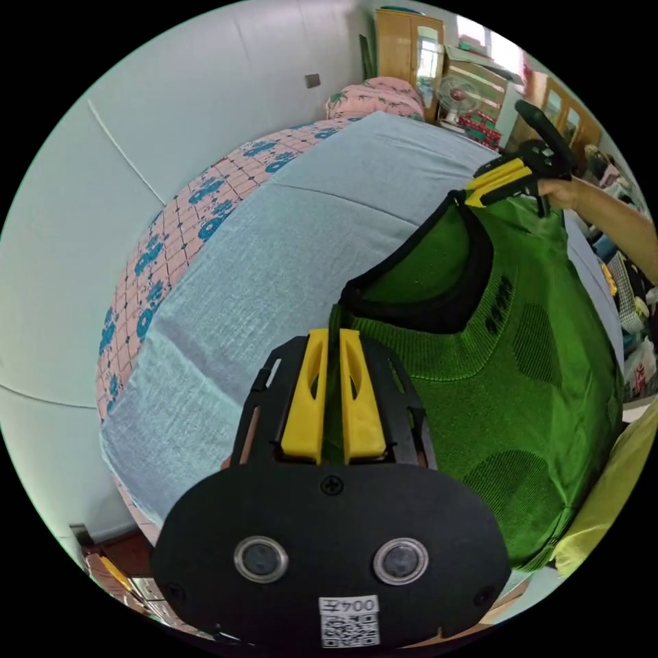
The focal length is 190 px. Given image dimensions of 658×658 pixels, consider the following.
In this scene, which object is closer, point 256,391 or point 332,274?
point 256,391

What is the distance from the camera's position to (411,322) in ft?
0.52

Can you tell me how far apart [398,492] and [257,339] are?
0.16 meters

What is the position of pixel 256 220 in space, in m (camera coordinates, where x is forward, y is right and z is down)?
(0.216, -0.096, -0.147)

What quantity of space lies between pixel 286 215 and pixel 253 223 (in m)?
0.04

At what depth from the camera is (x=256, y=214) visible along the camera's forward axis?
0.22m

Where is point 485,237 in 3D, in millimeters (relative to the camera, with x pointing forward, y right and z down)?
(177, 193, -120)

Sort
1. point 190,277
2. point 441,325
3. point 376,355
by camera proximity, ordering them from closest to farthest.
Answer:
point 376,355 → point 441,325 → point 190,277

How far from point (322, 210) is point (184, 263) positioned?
0.20m

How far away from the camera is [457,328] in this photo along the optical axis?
0.511 feet

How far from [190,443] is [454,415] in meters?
0.25

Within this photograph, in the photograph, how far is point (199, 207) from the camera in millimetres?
255

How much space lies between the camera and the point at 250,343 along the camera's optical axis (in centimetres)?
17.2

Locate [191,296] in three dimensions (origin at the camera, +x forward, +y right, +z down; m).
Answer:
(0.192, -0.165, -0.044)

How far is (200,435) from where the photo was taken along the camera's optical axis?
0.491ft

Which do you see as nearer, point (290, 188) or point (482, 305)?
point (482, 305)

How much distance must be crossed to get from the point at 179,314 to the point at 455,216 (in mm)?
361

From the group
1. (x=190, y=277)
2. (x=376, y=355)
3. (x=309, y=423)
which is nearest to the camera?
(x=309, y=423)

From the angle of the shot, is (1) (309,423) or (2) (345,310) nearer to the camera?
(1) (309,423)

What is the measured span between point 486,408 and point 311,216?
277mm

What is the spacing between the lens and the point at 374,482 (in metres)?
0.05

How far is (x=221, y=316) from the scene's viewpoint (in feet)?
0.60

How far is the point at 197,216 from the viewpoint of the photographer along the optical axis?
247 mm
